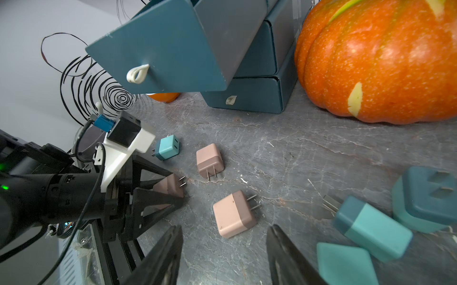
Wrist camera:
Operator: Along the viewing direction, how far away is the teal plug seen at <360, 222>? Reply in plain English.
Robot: The distance from the camera to the teal plug seen at <360, 222> is 13.8 centimeters.
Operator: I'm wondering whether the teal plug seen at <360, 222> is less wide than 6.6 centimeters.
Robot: Yes
